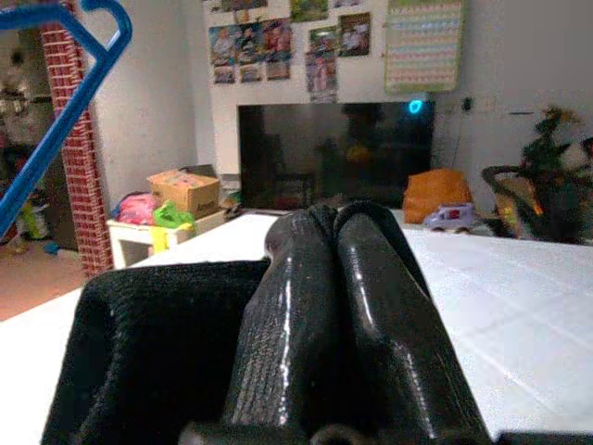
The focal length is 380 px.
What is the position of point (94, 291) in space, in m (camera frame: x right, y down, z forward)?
(-0.043, 0.017, 0.079)

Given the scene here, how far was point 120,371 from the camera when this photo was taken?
68 millimetres

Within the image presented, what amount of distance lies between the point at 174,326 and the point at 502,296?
0.470m

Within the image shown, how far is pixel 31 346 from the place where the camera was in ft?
1.169

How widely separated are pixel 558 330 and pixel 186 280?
16.79 inches

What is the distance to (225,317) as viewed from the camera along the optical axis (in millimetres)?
77

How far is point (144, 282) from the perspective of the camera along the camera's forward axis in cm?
7.9

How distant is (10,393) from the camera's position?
0.953 ft

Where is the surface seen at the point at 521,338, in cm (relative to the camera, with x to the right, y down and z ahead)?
(22.3, 12.2, 35.9)

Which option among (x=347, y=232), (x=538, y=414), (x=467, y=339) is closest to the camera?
(x=347, y=232)

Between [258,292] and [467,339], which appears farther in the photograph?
[467,339]

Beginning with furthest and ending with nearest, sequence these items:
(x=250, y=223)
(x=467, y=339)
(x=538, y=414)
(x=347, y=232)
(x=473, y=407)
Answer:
(x=250, y=223)
(x=467, y=339)
(x=538, y=414)
(x=347, y=232)
(x=473, y=407)

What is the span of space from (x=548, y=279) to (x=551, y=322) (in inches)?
4.99

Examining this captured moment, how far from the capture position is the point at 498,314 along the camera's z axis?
1.329 ft

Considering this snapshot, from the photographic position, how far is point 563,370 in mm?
313

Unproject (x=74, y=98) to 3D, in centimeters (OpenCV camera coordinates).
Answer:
(-11.2, -5.9, 18.9)

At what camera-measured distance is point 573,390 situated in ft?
0.952

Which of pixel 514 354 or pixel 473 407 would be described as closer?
pixel 473 407

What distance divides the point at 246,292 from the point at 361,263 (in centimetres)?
2.6

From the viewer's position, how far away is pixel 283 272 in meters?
0.073

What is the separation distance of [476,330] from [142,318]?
384 millimetres

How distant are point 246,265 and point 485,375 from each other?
0.997 feet

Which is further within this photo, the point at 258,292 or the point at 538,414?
the point at 538,414
